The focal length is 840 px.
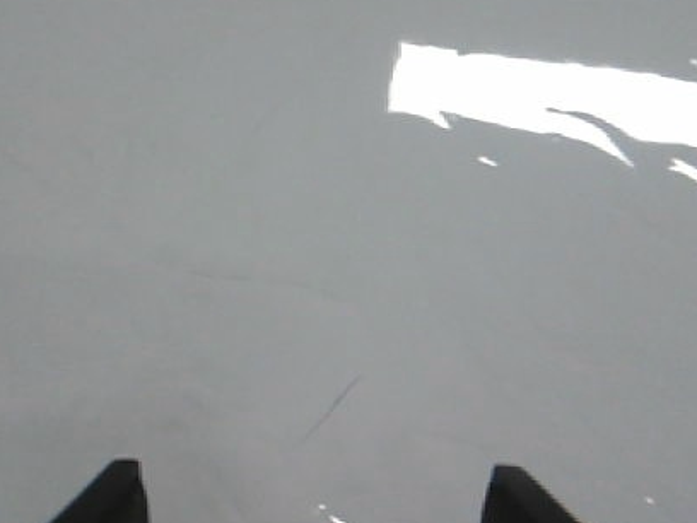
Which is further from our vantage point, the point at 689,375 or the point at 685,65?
the point at 685,65

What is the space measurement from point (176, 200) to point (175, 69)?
3.3 cm

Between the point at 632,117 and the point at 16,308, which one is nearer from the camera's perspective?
the point at 16,308

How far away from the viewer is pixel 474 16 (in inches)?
8.45

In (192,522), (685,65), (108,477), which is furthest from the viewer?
(685,65)

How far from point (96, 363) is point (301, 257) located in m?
0.051

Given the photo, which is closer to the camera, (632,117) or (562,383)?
(562,383)

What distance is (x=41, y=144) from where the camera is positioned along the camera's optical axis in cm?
19.1

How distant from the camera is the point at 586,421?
0.193 metres

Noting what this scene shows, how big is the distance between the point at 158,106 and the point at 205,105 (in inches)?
0.44

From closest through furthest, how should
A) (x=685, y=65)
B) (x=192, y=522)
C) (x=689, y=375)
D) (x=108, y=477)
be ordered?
(x=108, y=477) < (x=192, y=522) < (x=689, y=375) < (x=685, y=65)

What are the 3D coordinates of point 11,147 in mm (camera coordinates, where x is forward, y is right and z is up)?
(190, -77, 26)

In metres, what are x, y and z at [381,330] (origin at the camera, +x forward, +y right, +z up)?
(0.191, 0.008, -0.016)

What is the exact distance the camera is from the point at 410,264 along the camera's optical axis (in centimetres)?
19.6

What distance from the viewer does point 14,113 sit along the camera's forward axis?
0.192 metres

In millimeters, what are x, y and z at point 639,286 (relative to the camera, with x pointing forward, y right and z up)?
(202, 69, -6)

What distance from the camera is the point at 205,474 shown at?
17.8 centimetres

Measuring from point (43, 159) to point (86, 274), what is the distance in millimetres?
29

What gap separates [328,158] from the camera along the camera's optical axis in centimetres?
20.0

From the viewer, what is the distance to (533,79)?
0.213 m

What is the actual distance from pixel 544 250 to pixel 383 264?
39 mm

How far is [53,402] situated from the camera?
0.582ft

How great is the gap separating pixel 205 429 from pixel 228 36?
94mm
